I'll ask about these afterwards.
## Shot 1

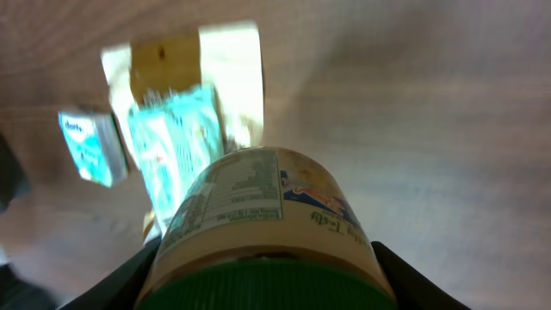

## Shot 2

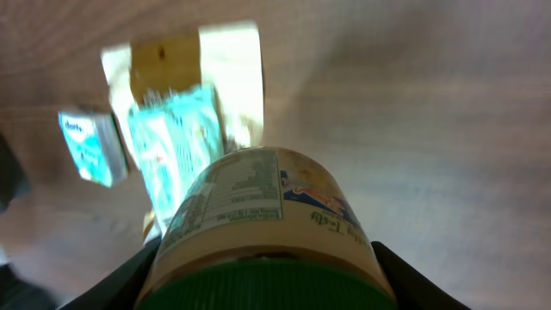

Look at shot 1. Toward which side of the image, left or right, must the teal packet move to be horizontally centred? right
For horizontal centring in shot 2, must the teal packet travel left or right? right
